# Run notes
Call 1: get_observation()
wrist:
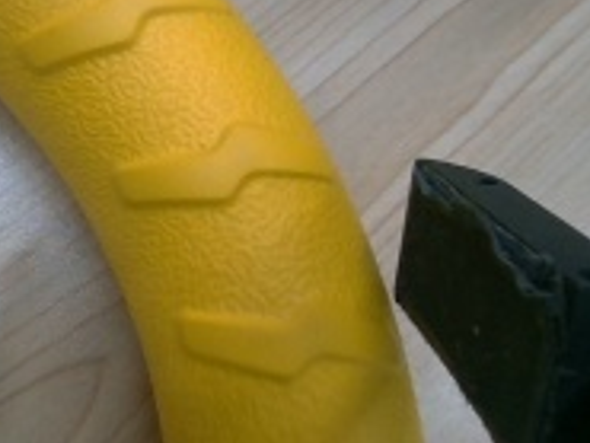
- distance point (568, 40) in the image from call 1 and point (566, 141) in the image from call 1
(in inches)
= 1.0
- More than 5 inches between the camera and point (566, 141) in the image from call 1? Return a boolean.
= true
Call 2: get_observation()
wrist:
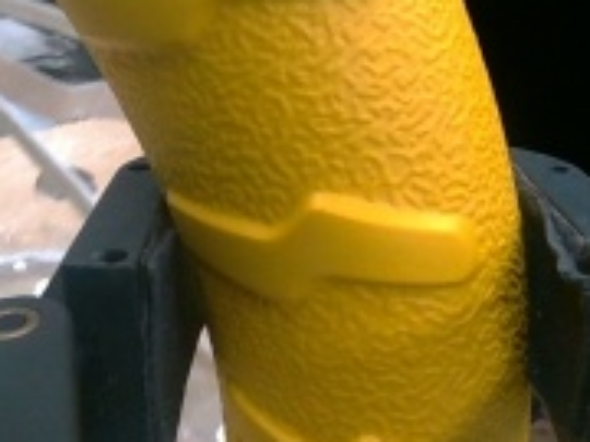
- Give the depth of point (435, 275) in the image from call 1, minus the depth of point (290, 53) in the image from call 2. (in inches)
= 1.2
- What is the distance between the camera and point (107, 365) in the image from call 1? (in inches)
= 5.0
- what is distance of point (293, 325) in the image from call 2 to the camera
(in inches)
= 3.3
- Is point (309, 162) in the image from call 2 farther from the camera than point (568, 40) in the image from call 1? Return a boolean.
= false
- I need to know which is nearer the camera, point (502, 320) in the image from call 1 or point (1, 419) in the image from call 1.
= point (502, 320) in the image from call 1
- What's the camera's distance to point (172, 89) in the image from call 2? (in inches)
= 3.1
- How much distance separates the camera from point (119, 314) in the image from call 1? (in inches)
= 5.1
